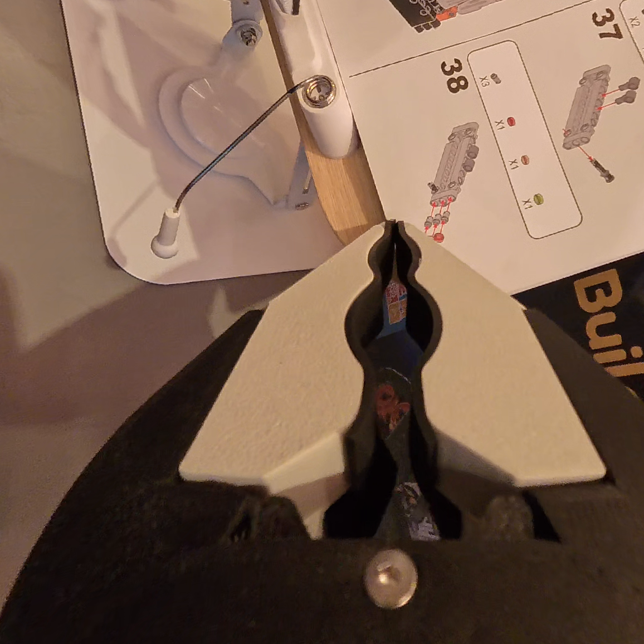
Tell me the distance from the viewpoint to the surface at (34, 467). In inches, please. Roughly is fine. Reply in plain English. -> I'd estimate 10 in.
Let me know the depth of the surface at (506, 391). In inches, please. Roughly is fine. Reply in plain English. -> The surface at (506, 391) sits about 3 in away.
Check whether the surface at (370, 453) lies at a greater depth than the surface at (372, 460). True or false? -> False.
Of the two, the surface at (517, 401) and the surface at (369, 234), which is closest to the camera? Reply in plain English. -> Going with the surface at (517, 401).
